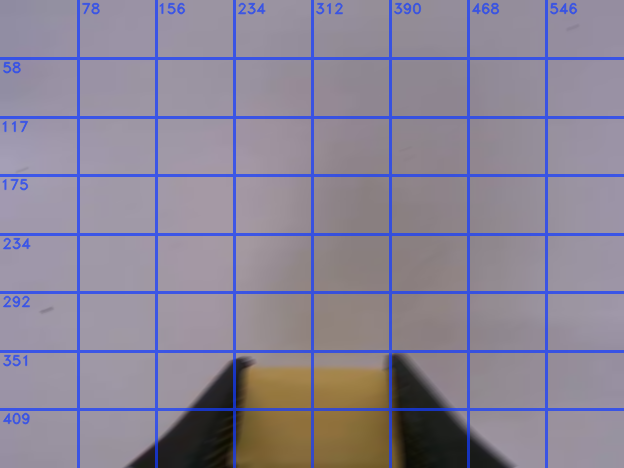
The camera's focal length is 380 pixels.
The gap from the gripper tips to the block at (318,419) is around 19 mm.
